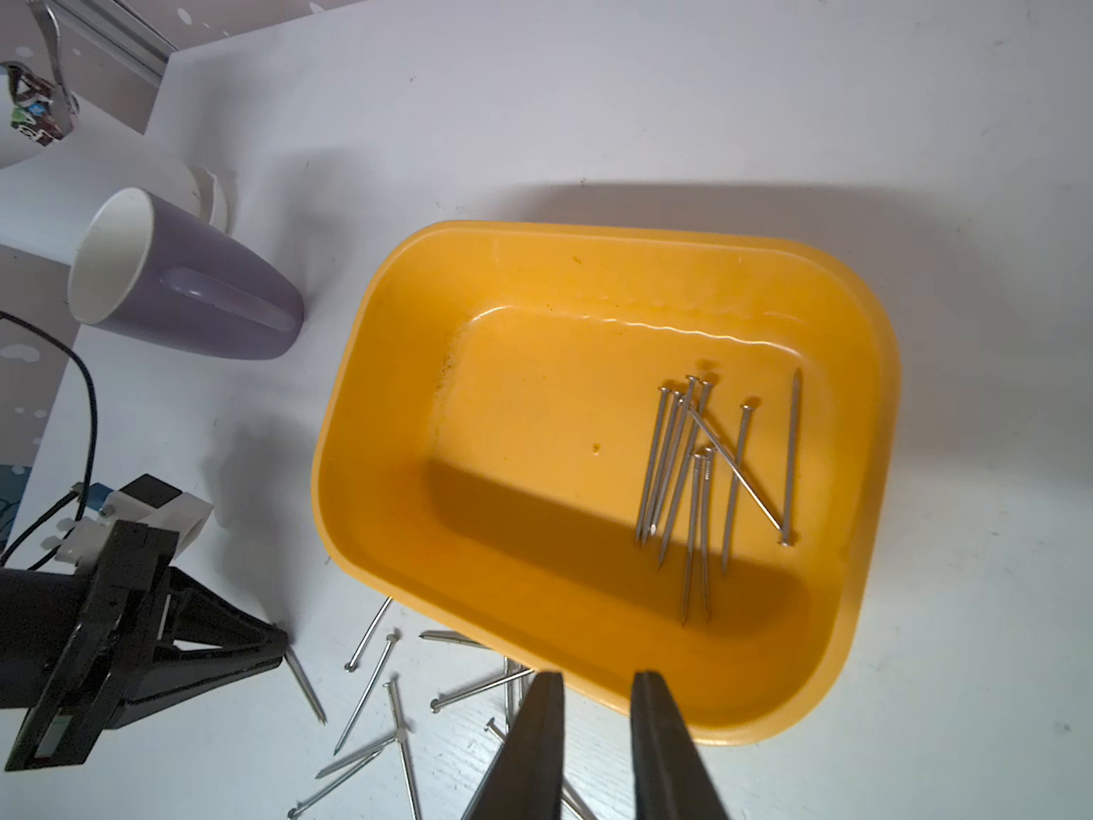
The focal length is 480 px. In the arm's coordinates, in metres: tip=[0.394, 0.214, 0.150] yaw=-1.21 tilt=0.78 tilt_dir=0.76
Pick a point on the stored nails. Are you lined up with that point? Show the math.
Stored nails: at (700, 474)
Spot straight below the gripper: (704, 615)
Gap right in the image ~ 0.002 m
Gap up in the image ~ 0.059 m
Image right, in the arm's axes = (cos(yaw), sin(yaw)) = (cos(-1.21), sin(-1.21)) = (0.353, -0.936)
Image up, in the arm's axes = (-sin(yaw), cos(yaw)) = (0.936, 0.353)
Move = gap right * image right + gap up * image up = 0.002 * (0.353, -0.936) + 0.059 * (0.936, 0.353) = (0.056, 0.019) m
New position = tip + move = (0.394, 0.214) + (0.056, 0.019) = (0.450, 0.233) m
Distance to move = sqrt(0.056**2 + 0.019**2) = 0.059 m
Lined up (within 0.02 m)? 0.059 >= 0.02, so no
